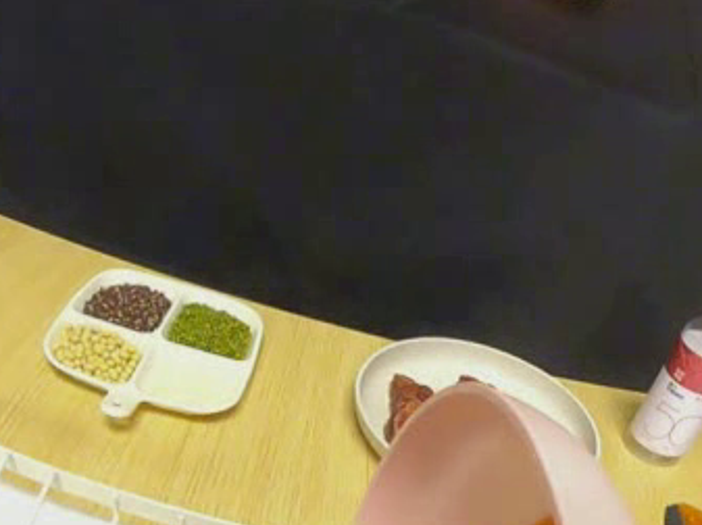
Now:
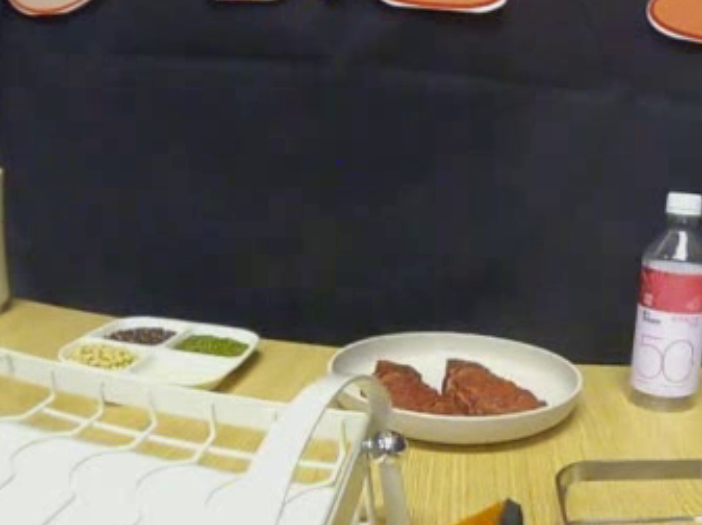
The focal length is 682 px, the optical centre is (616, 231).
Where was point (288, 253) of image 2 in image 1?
[287, 204]
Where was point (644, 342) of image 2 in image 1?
[660, 408]
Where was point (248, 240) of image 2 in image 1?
[245, 181]
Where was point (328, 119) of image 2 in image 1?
[369, 71]
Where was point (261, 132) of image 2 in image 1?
[287, 66]
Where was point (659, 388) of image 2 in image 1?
[659, 447]
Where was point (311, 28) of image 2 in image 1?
out of view
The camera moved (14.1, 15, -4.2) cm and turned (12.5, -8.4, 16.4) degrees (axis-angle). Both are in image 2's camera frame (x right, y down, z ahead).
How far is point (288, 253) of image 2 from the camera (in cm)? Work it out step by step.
Match in image 1: (287, 204)
Lens distortion: too large to triangulate
Depth ≈ 64.5 cm
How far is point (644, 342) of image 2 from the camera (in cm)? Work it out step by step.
Match in image 1: (660, 408)
Lens distortion: too large to triangulate
Depth ≈ 51.3 cm
